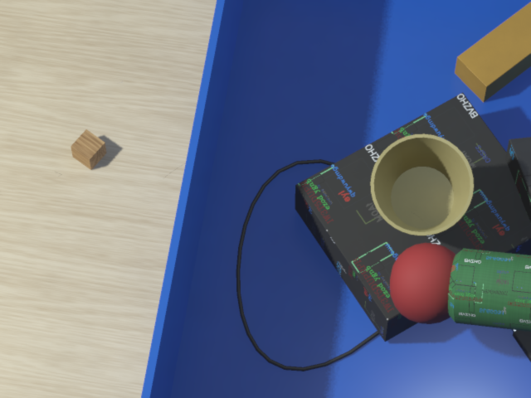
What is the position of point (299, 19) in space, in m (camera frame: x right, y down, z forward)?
(0.034, -0.179, 2.138)

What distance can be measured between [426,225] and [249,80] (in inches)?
10.05

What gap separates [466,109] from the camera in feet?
6.657

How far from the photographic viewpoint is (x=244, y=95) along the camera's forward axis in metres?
2.102

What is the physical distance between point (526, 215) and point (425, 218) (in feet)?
0.310

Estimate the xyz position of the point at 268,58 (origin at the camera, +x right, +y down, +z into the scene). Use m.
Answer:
(0.003, -0.139, 2.119)

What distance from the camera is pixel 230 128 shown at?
208.6 cm

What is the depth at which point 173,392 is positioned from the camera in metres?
1.973

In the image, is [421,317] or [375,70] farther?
[375,70]

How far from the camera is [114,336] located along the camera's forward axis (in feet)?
6.559

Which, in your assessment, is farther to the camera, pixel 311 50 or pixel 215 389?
pixel 311 50

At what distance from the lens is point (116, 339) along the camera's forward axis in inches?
78.66

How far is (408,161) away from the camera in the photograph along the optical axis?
1.961 metres

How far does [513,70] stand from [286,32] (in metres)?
0.228

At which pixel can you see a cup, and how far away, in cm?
(421, 184), 197.8 cm

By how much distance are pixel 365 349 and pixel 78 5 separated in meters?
0.463

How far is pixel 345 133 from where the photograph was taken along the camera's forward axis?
2084 millimetres
